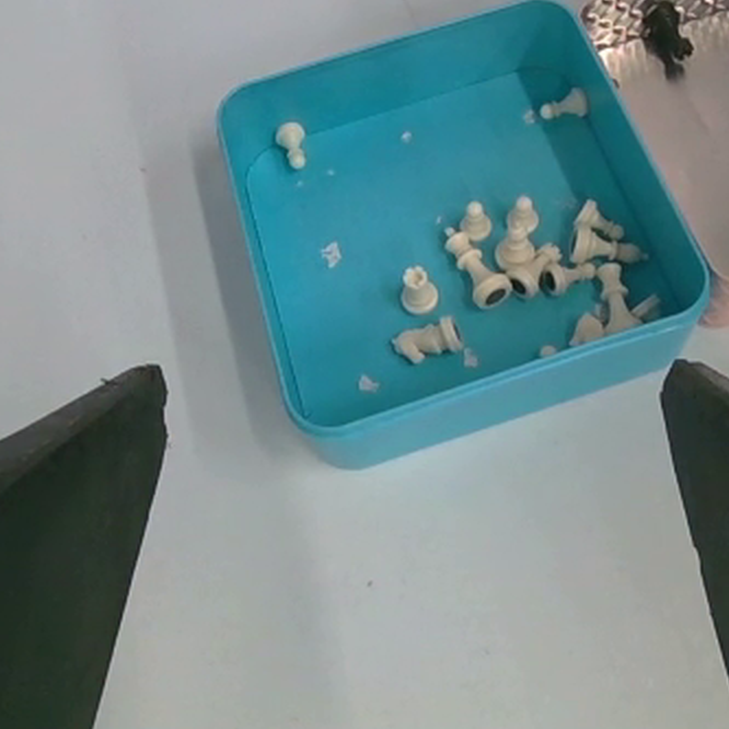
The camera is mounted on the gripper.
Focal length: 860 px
tcp to the blue tray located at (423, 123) along the approach axis, how far
Answer: 10.9 inches.
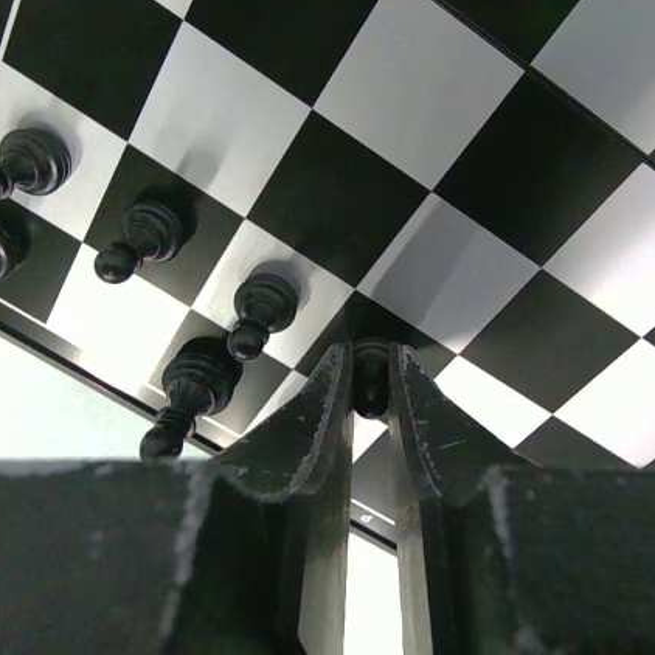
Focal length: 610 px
tcp to the chessboard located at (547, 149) along the approach axis, how far
Answer: 0.8 inches.
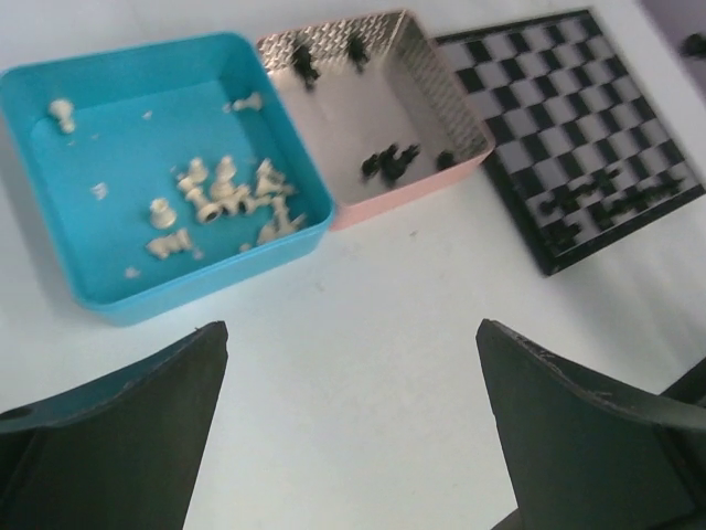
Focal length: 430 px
tcp to the blue tray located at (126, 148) along the approach axis, how far
Answer: 8.5 inches.
